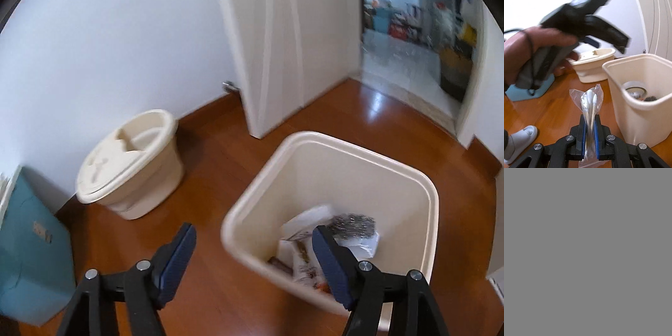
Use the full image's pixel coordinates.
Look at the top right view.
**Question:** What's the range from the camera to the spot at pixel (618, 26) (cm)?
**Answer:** about 77.1 cm

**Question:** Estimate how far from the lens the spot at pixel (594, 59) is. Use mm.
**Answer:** about 663 mm

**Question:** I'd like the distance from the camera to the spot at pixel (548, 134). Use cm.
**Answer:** about 39.1 cm

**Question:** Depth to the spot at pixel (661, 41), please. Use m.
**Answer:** about 0.543 m

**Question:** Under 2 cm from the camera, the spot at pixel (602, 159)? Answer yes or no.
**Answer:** no

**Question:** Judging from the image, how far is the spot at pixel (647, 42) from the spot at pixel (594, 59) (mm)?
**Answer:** about 390 mm

